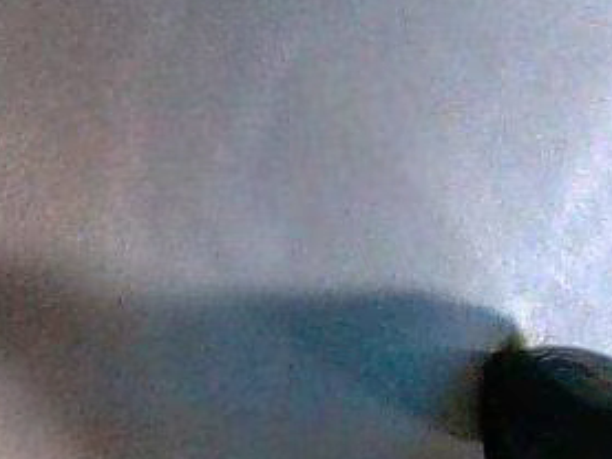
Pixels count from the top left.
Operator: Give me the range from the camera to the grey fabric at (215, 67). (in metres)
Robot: 0.098 metres
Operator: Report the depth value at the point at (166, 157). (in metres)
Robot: 0.097 metres
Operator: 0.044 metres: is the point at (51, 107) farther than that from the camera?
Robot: yes
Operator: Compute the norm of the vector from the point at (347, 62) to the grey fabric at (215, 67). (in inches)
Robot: 0.6 inches
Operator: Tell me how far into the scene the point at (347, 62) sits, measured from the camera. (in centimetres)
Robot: 10.0 centimetres
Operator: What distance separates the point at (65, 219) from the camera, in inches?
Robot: 3.9 inches
